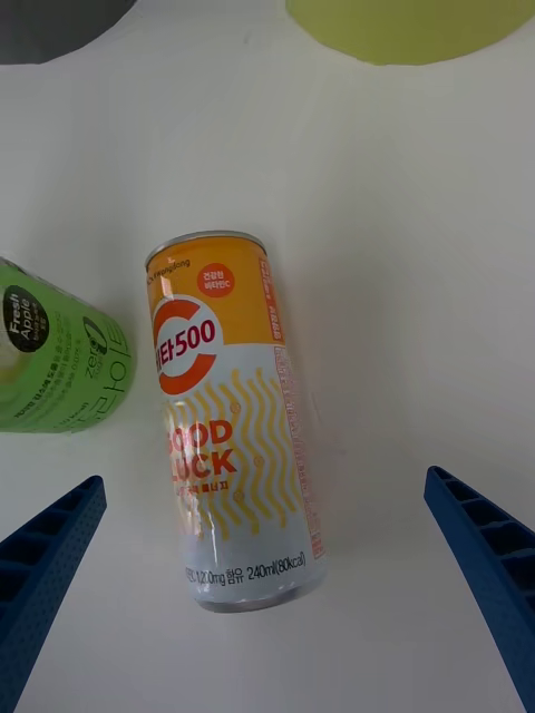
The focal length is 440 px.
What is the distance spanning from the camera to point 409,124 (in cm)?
21.4

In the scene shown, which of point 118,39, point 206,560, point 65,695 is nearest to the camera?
point 206,560

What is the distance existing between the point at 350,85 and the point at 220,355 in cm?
16.8

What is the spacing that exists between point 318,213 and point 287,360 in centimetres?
8.5

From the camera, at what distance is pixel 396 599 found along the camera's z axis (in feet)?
0.586

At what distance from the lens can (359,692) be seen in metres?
0.175

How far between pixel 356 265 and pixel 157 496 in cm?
14.2

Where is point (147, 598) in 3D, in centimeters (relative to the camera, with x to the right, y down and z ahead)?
(-5.3, 10.9, 19.5)

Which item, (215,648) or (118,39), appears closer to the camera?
(215,648)

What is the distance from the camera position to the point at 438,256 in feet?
0.658

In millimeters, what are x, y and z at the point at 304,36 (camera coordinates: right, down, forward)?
(21, -173, 233)

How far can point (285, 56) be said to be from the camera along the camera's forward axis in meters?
0.233

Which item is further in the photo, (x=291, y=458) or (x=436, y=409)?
(x=436, y=409)

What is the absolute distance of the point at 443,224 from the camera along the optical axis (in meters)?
0.203

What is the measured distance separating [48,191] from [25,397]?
0.489ft

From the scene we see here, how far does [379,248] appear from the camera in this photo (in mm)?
206

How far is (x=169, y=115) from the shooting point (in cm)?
23.8

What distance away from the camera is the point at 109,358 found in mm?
191

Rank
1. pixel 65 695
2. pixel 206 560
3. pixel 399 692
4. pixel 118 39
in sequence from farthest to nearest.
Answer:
pixel 118 39, pixel 65 695, pixel 399 692, pixel 206 560

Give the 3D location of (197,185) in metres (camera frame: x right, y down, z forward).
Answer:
(-0.036, -0.090, 0.228)

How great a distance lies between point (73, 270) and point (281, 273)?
0.367 feet

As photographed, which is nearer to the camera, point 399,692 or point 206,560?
point 206,560

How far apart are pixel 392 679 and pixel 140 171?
266mm
